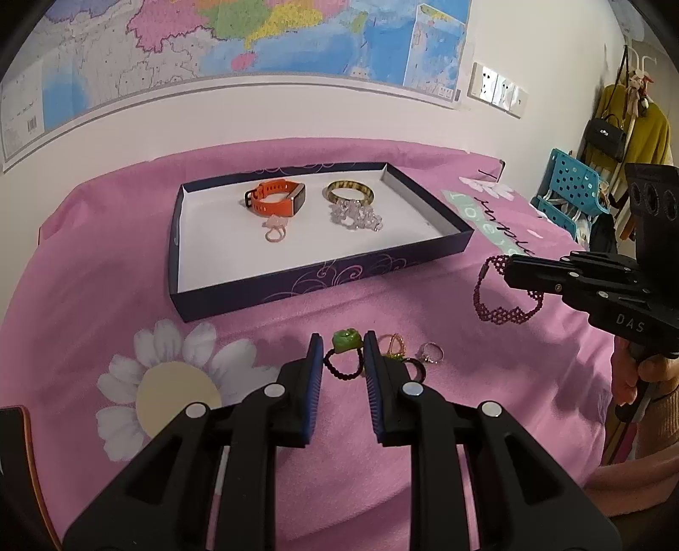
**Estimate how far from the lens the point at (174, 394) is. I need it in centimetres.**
Around 13.0 cm.

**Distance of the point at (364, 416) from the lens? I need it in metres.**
Around 0.143 m.

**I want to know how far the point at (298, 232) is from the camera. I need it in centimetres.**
Around 26.5 cm.

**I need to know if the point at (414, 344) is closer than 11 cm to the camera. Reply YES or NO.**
NO.

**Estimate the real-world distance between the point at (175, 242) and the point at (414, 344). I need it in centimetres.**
Around 21.6 cm.

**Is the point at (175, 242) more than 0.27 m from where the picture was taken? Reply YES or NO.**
NO.

